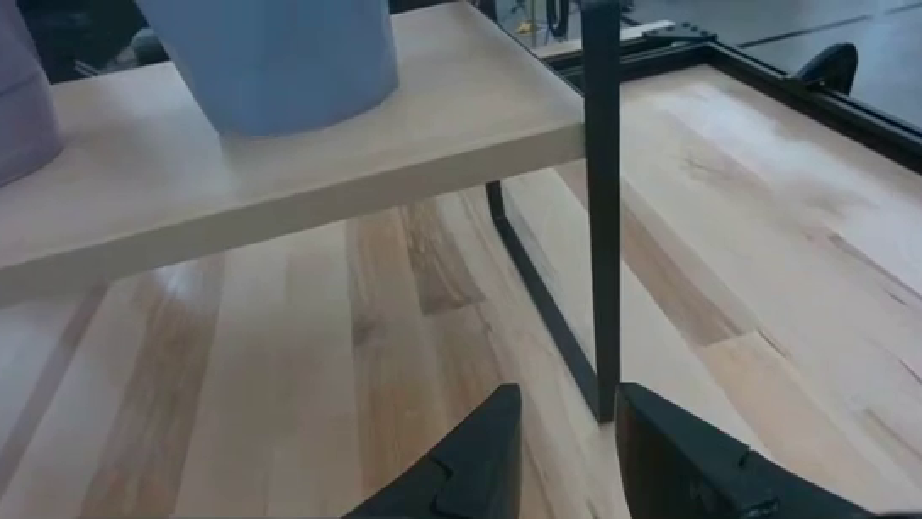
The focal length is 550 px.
Measured from the fingertips, the shelf board at pixel (158, 194) is 0.141 metres away.
